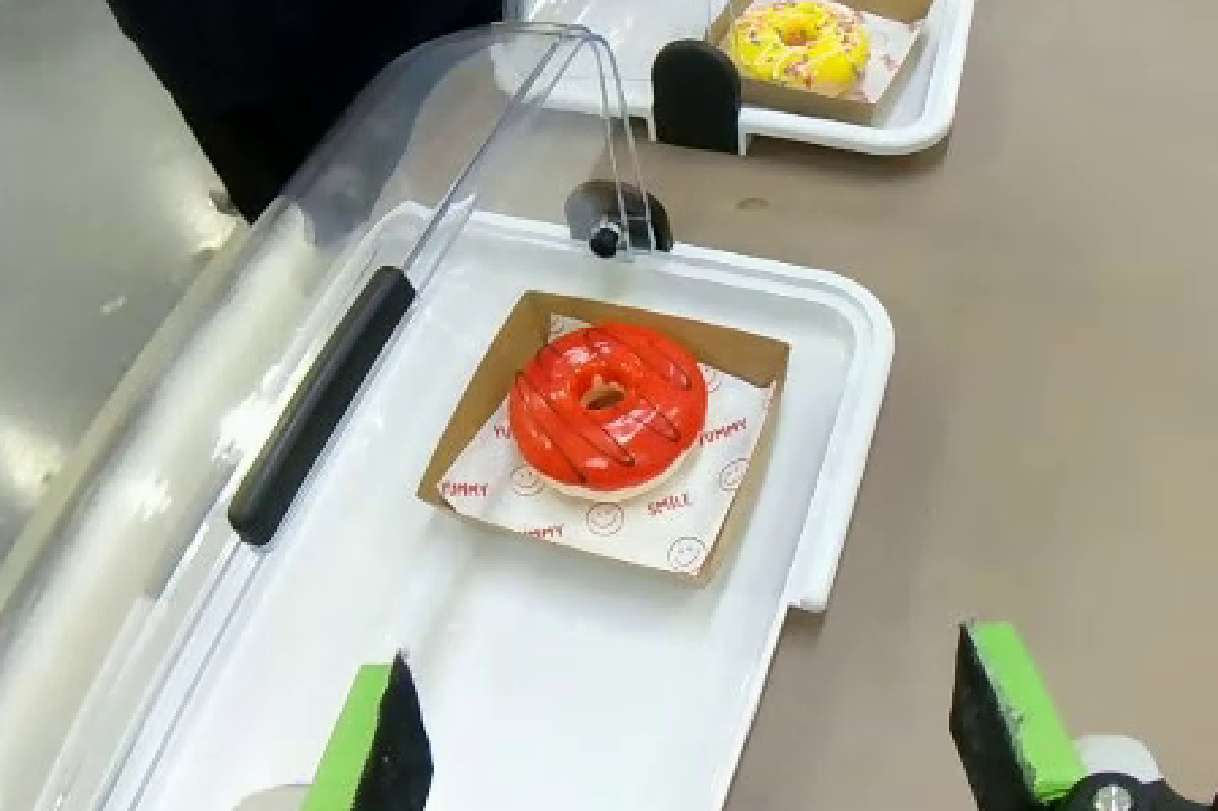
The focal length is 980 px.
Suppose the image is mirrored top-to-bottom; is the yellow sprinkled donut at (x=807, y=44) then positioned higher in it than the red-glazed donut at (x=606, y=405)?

No.

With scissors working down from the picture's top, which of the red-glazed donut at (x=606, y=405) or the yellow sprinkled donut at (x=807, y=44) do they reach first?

The yellow sprinkled donut.

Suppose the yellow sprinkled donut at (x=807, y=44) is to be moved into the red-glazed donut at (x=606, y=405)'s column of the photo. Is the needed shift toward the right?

No.

